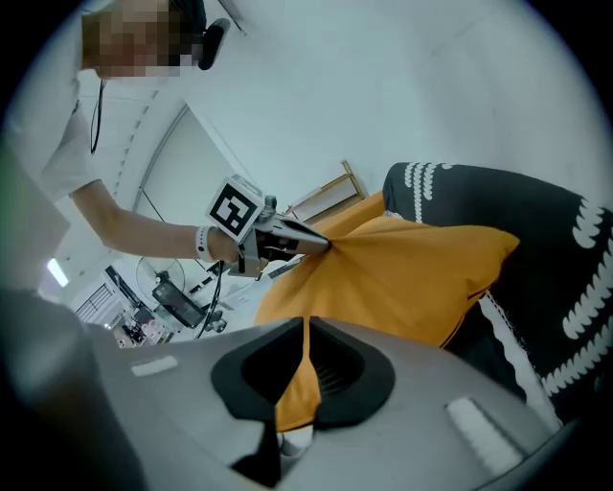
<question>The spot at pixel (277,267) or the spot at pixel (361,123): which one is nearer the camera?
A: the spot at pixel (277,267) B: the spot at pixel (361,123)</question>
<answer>B</answer>
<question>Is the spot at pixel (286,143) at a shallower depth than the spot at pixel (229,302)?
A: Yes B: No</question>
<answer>A</answer>
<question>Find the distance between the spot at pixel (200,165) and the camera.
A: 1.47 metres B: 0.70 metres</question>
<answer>A</answer>
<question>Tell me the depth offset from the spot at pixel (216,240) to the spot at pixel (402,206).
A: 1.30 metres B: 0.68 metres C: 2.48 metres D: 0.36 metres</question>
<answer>D</answer>
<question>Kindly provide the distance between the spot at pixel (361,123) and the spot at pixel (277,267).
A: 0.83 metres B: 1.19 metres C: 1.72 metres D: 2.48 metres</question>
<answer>C</answer>
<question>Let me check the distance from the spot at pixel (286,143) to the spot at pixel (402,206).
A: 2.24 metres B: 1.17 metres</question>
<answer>B</answer>
